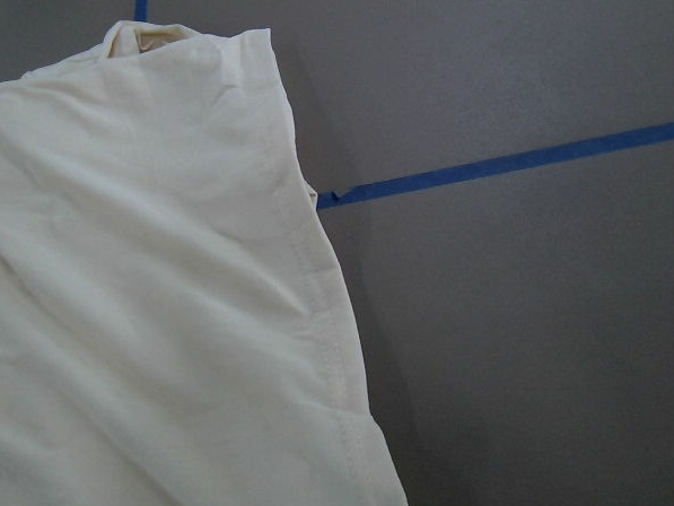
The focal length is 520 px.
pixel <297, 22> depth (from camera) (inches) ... 14.2
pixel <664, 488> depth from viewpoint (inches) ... 8.6
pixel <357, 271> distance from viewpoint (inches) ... 11.2
